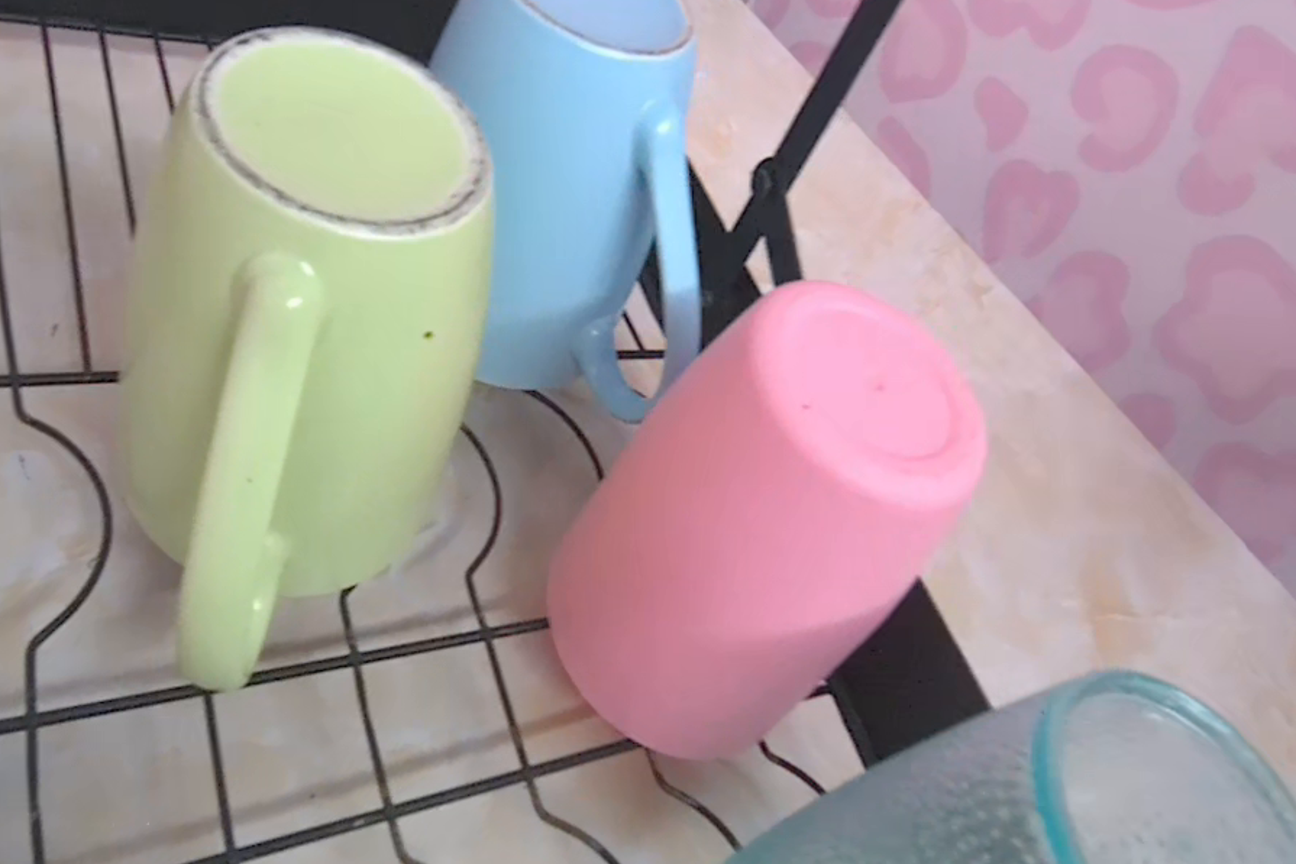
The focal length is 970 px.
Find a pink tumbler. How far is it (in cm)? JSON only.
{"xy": [753, 539], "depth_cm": 20.7}
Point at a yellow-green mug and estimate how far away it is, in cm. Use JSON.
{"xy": [309, 249], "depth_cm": 17.5}
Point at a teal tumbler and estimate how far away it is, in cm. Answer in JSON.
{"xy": [1091, 841], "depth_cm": 14.8}
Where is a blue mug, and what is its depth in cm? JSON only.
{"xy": [569, 51], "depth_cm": 24.2}
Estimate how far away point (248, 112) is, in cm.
18.2
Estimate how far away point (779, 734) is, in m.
0.282
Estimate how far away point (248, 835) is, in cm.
21.6
